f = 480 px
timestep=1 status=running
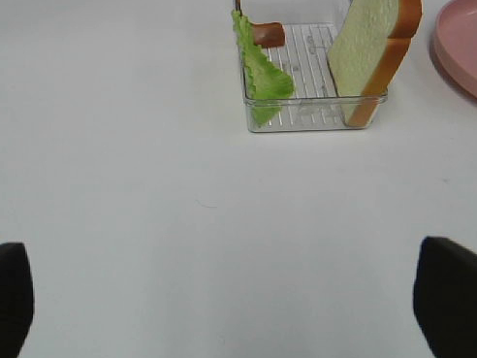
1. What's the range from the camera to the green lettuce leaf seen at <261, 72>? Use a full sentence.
Relative to the camera, the green lettuce leaf seen at <261, 72> sits at a depth of 49.8 centimeters.
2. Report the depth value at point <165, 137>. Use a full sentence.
Looking through the camera, point <165, 137> is about 46.6 centimeters away.
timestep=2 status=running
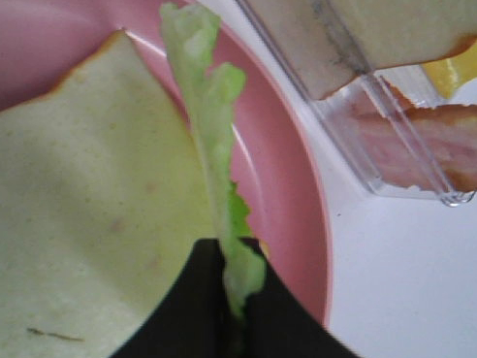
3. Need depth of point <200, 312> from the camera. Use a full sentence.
Looking through the camera, point <200, 312> is about 8.5 centimeters away.
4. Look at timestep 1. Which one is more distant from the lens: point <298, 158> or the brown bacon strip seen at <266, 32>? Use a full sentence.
Looking at point <298, 158> and the brown bacon strip seen at <266, 32>, the one further back is the brown bacon strip seen at <266, 32>.
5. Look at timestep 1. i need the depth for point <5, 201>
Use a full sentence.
Looking through the camera, point <5, 201> is about 41.7 centimeters away.
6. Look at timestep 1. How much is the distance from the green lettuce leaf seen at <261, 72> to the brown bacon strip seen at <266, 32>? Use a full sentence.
The segment joining the green lettuce leaf seen at <261, 72> and the brown bacon strip seen at <266, 32> has a length of 8.2 centimeters.
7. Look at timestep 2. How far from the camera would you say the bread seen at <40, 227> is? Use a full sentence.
The distance between the camera and the bread seen at <40, 227> comes out to 16.5 centimeters.
